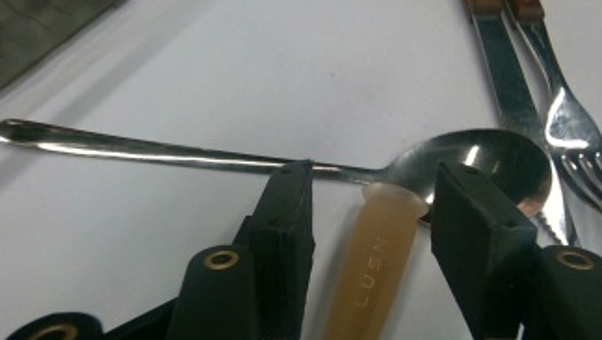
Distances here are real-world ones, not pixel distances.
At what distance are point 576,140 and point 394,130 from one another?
0.221 ft

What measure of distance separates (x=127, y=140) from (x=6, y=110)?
0.048m

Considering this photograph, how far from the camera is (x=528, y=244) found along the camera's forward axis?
0.220 ft

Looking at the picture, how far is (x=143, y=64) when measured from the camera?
16.6cm

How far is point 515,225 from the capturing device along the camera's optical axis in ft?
0.222

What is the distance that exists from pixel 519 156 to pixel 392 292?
0.052 meters

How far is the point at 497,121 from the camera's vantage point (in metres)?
0.148

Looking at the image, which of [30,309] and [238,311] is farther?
[30,309]

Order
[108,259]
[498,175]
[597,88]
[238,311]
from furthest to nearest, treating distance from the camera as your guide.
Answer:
[597,88], [108,259], [498,175], [238,311]

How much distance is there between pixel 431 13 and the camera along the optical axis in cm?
17.5

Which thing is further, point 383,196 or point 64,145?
point 64,145

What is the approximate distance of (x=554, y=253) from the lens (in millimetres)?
65

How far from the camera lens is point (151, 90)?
16.0cm

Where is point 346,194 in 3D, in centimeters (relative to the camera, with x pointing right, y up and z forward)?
(1.6, -0.8, 13.7)

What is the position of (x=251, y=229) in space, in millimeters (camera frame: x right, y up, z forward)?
(-9, -11, 74)

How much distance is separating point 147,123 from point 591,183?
0.158 metres

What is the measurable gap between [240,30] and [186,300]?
0.137 meters

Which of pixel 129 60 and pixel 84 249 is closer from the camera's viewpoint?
pixel 84 249

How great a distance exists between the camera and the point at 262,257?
74 mm

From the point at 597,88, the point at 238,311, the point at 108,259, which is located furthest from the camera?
the point at 597,88

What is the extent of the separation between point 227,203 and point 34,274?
60 mm

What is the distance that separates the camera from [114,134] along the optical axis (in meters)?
0.151

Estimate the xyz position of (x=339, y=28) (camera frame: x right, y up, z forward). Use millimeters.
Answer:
(17, 61, 172)
